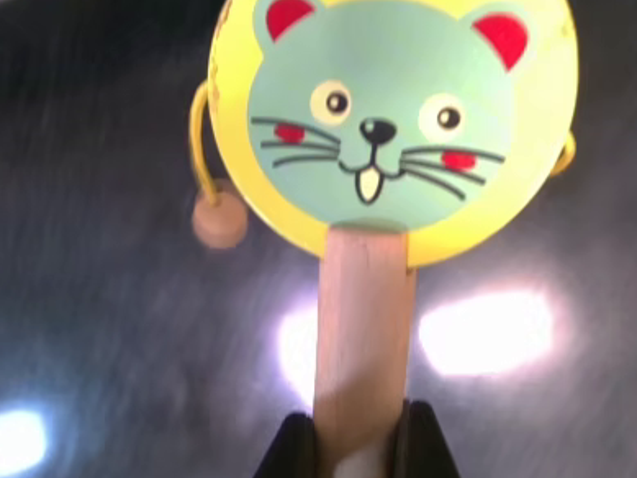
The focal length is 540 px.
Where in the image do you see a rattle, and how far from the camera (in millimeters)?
(388, 107), 81 millimeters

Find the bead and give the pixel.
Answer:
(220, 220)

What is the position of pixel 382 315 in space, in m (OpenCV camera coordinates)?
(0.010, 0.012, 0.086)

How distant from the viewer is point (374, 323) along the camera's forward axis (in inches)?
3.40

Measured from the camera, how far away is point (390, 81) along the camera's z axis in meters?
0.080

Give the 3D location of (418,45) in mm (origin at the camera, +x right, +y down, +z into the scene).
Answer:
(14, -28, 79)

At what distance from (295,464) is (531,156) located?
59 millimetres

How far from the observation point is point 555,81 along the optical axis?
0.078m

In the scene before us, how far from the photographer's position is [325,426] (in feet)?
0.296

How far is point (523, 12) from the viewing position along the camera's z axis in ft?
0.252

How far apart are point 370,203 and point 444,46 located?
25mm

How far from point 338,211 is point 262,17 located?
0.105 feet

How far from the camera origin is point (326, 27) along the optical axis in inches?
3.17

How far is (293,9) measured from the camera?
3.20 inches

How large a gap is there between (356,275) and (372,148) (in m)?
0.020

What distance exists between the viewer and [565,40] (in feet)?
0.255
